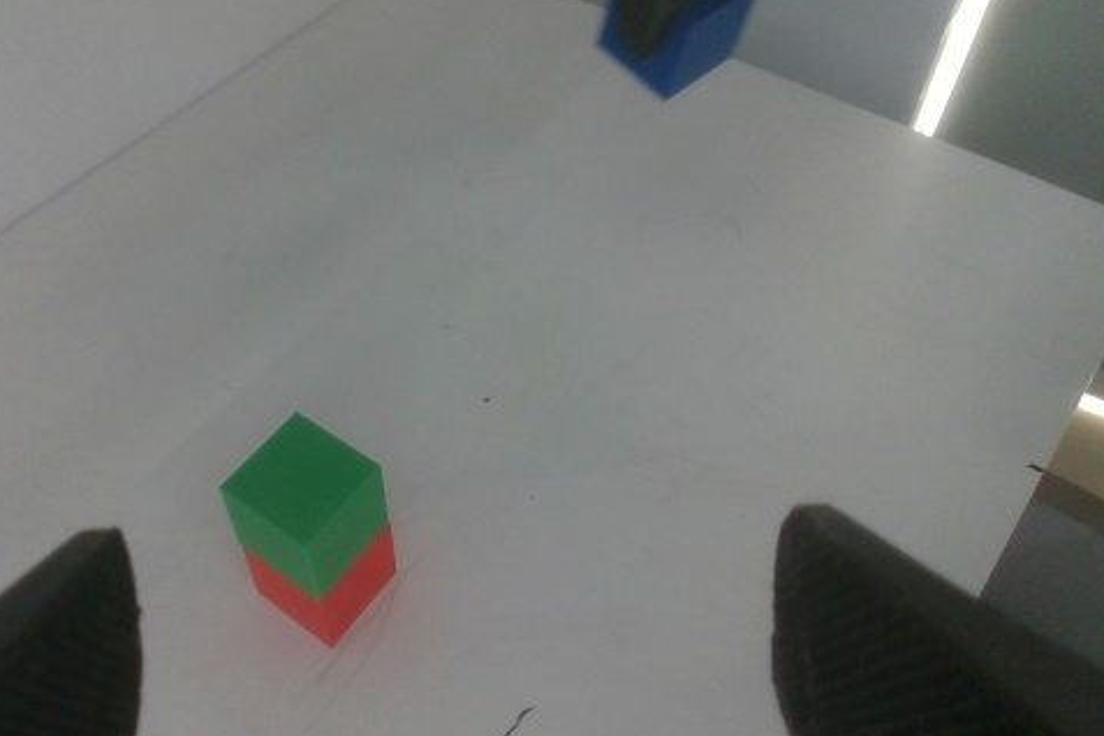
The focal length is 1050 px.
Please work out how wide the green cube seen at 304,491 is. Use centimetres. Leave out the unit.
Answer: 6.4
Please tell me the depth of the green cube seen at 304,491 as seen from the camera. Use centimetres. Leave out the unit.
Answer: 43.5
